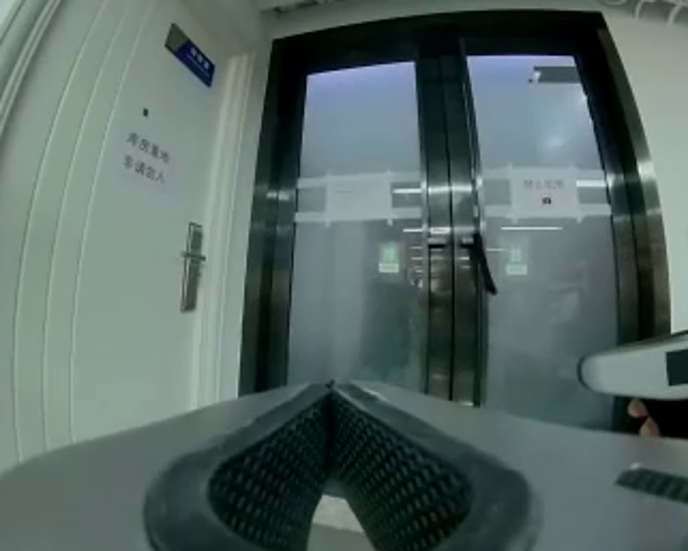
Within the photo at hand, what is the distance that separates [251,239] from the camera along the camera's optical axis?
149.3 cm

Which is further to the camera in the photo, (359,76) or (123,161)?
(359,76)

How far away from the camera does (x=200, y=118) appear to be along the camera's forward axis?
1.099 m

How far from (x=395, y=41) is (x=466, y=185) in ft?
2.969

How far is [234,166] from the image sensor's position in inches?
50.83

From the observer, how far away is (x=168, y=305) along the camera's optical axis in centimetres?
104.8

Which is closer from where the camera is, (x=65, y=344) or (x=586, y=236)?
(x=65, y=344)

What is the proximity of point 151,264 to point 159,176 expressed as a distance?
29.6cm

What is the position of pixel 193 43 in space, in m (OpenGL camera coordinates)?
(-0.577, 0.883, -0.978)

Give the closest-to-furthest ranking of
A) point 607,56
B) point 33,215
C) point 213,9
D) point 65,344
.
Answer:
1. point 33,215
2. point 65,344
3. point 213,9
4. point 607,56

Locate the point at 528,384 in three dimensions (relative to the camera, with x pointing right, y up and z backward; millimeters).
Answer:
(773, -475, -1273)

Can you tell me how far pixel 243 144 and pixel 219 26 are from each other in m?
0.542

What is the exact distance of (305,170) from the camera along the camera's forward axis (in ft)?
5.162

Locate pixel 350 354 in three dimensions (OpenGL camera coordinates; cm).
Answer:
(3.1, -36.2, -147.7)

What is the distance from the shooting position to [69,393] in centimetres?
67.9

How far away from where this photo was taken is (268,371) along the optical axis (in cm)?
154.8

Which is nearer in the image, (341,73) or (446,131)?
(446,131)

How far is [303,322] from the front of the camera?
60.64 inches

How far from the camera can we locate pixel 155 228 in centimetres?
95.7

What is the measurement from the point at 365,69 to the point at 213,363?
5.338ft

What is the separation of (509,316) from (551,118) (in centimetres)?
95.5

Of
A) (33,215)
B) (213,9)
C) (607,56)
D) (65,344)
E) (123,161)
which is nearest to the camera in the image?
(33,215)

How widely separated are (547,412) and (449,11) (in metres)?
1.968
